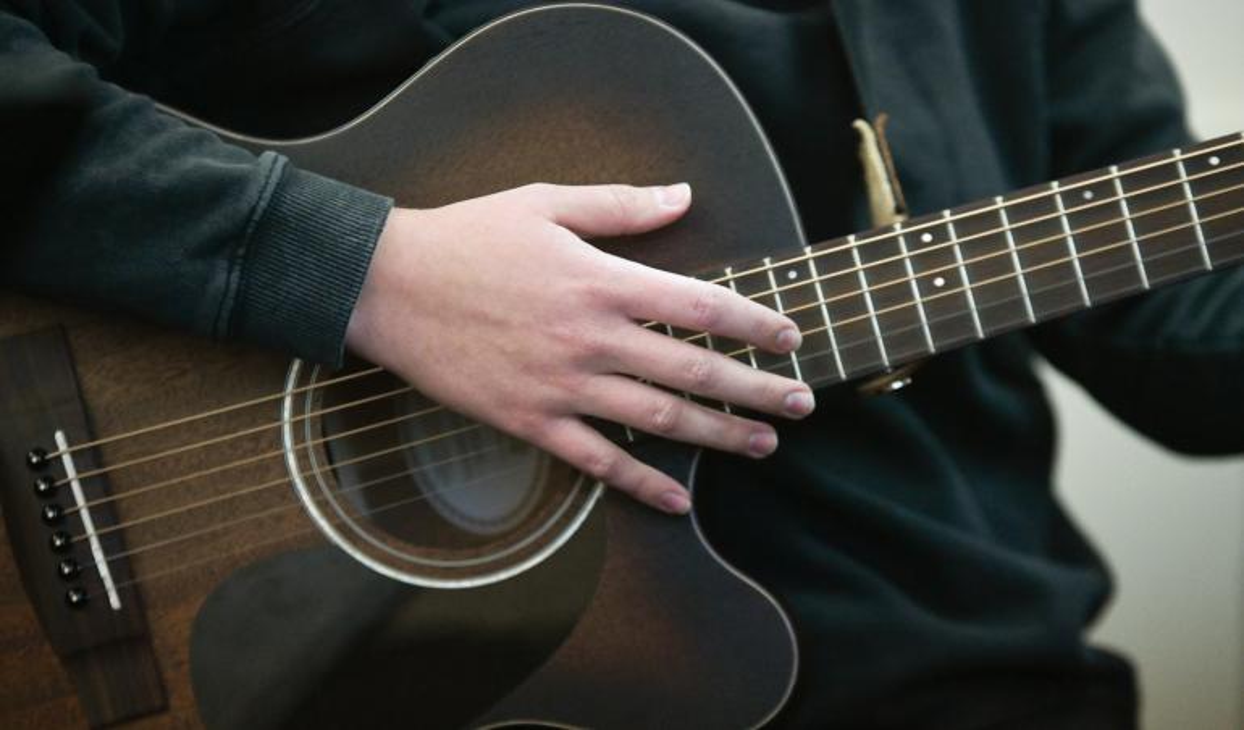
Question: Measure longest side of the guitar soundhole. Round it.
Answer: Around 11 cm.

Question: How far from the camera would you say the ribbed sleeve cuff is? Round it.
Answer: Around 62 cm.

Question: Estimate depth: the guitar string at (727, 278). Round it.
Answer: Around 63 cm.

